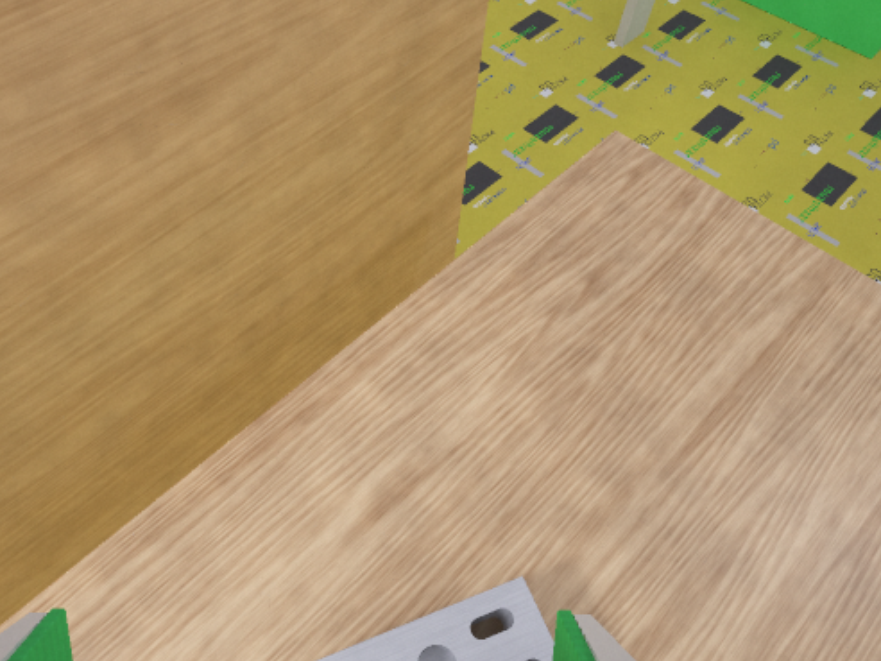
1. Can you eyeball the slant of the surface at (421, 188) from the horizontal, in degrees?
90°
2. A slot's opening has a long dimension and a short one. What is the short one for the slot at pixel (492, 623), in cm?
1.5 cm
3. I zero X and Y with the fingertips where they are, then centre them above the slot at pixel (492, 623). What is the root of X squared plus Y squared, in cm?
9.5 cm
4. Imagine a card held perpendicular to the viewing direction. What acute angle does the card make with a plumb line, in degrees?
56°
